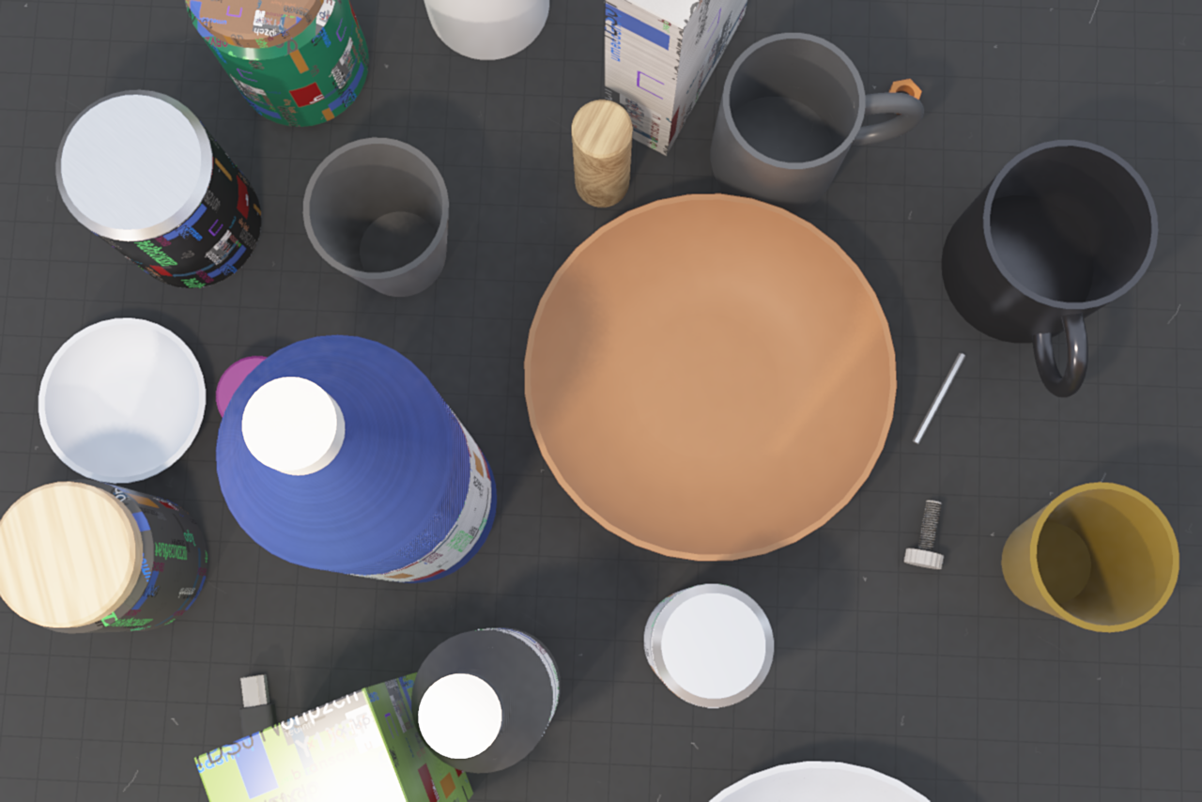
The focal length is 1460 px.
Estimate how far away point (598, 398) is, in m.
0.777
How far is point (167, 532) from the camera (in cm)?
70.3
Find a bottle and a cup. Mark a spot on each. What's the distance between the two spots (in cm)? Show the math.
Bottle: pixel (485, 698), depth ~ 53.5 cm
Cup: pixel (379, 215), depth ~ 79.3 cm
Gap across the image ~ 22.3 cm
Depth gap = 79.3 - 53.5 = 25.8 cm
Distance = sqrt(gap across the image**2 + depth gap**2) = sqrt(22.3**2 + 25.8**2) = 34.1 cm
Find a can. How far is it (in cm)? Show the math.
Pixel: (709, 644)
Edges: (665, 598), (756, 688)
Size in pixels = sqrt((756 - 665)**2 + (688 - 598)**2) = 128 px
True size ~ 5.5 cm
Depth = focal length * true size / size in pixels = 1460 * 5.5 / 128 = 62.7 cm
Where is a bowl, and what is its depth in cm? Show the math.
Pixel: (121, 400)
Edges: (39, 400), (204, 400)
Size in pixels = 204 - 39 = 165 px
True size ~ 8.4 cm
Depth = focal length * true size / size in pixels = 1460 * 8.4 / 165 = 74.3 cm
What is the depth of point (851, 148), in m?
0.804
